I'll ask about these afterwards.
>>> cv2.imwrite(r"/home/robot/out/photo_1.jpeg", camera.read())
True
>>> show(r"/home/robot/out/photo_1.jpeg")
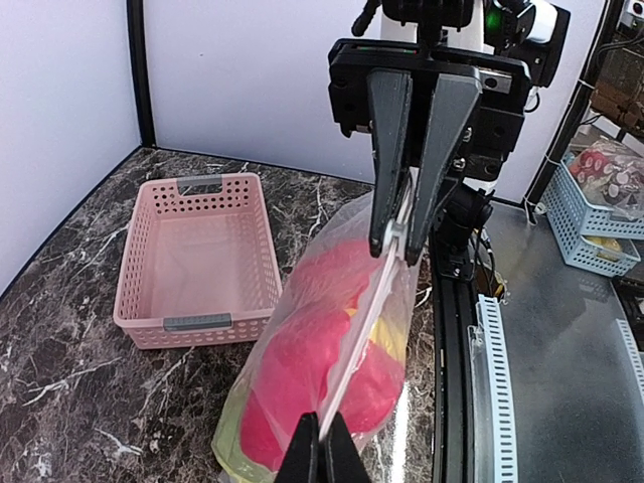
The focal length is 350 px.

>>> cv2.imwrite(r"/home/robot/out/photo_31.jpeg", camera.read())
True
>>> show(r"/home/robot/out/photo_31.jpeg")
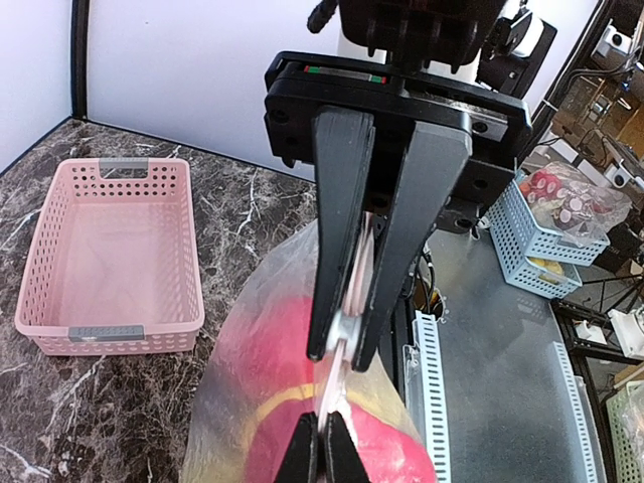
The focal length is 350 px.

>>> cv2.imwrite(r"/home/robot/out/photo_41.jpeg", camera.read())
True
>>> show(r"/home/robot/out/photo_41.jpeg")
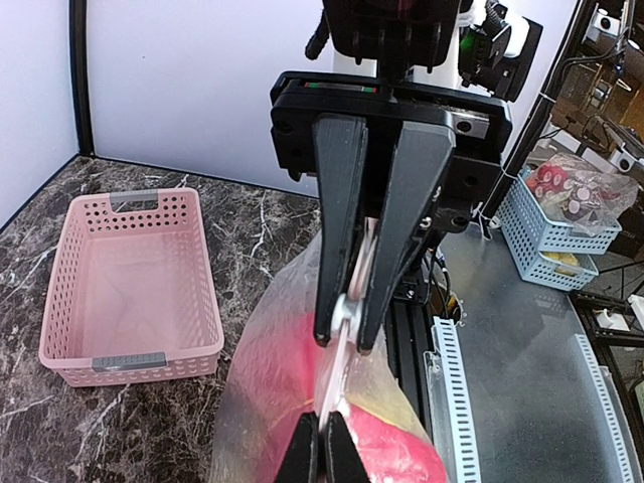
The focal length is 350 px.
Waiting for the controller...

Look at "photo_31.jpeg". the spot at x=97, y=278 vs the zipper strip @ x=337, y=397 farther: the spot at x=97, y=278
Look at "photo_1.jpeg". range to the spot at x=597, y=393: 0.407 m
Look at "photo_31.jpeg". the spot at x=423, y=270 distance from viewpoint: 0.615 m
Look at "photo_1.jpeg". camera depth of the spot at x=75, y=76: 0.524 m
